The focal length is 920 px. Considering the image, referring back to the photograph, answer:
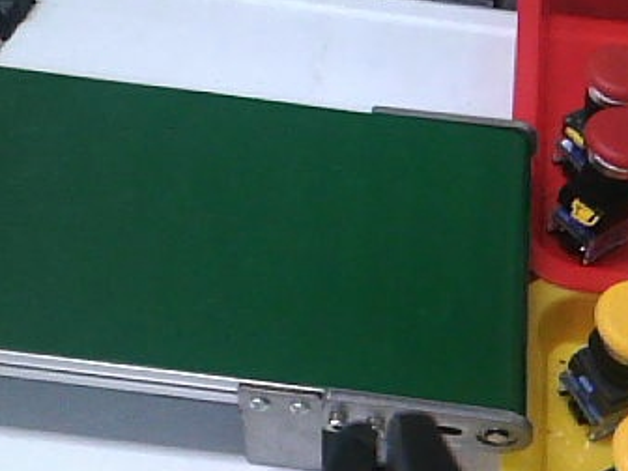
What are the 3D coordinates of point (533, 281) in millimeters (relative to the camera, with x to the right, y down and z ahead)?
(104, 22, 429)

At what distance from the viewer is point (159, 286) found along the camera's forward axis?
0.38m

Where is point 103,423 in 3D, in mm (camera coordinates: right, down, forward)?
(-94, 84, 421)

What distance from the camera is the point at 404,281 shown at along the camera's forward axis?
0.38 meters

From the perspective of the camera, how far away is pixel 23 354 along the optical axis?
1.194 ft

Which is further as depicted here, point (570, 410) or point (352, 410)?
point (570, 410)

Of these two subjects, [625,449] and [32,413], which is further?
[32,413]

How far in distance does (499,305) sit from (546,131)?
0.18m

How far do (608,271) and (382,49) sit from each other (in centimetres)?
20.4

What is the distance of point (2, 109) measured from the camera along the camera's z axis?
1.437 ft

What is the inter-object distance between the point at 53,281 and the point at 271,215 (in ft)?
0.30

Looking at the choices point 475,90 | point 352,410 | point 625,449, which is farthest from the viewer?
point 475,90

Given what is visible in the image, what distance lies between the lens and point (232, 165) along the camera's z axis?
41.9 cm

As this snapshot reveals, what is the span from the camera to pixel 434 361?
358 mm

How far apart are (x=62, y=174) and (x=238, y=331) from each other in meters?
0.11

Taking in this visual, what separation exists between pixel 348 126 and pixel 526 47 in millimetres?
150

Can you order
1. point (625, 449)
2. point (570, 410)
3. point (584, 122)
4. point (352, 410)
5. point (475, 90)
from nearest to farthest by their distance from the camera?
point (625, 449)
point (352, 410)
point (570, 410)
point (584, 122)
point (475, 90)

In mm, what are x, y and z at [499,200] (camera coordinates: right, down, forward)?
(83, -16, 407)

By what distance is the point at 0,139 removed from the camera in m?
0.43

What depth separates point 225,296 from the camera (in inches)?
14.84

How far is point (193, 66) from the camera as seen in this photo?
0.56m

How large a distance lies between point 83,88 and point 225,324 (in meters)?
0.15

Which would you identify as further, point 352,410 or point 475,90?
point 475,90
